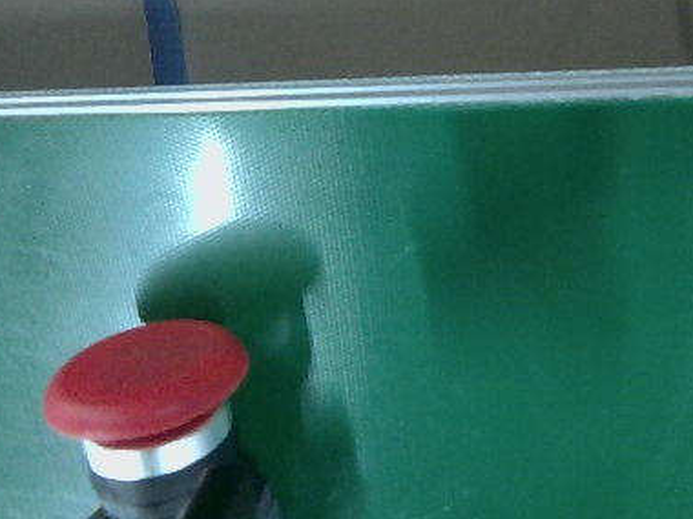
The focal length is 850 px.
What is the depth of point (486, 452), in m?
0.183
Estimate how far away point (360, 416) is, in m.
0.185
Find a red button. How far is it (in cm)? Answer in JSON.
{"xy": [143, 388], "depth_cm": 16.7}
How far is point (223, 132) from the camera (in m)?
0.171
